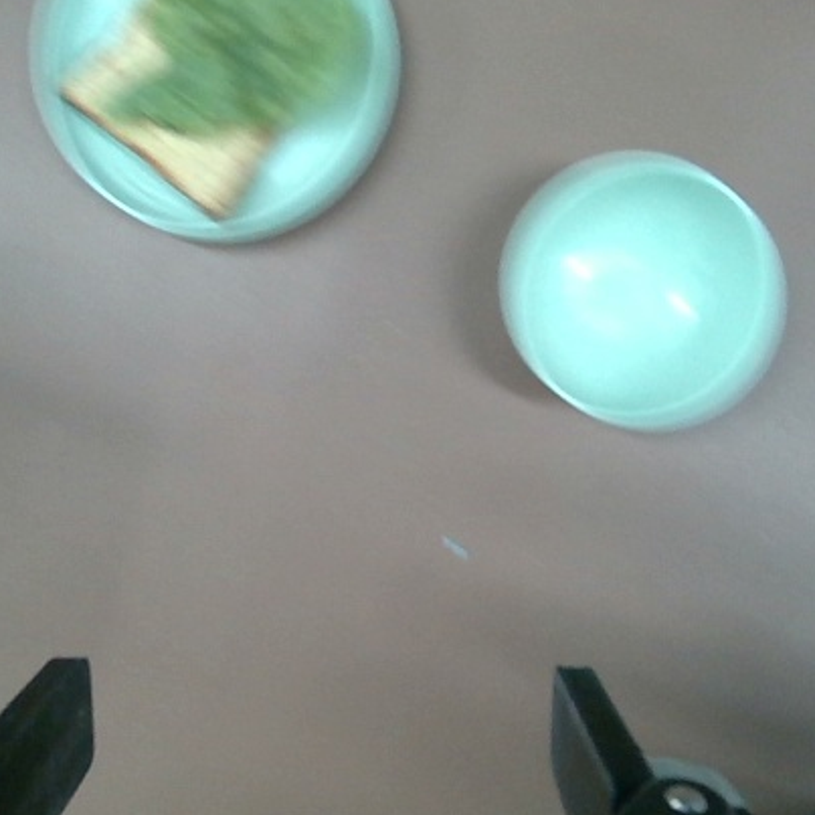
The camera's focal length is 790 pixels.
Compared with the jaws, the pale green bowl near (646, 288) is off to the right.
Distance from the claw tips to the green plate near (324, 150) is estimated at 35.7 centimeters.
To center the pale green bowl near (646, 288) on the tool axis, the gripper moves 16.4 centimeters to the right and 10.7 centimeters up.
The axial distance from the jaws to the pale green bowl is 28.6 centimeters.
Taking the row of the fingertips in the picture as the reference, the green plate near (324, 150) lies above it.
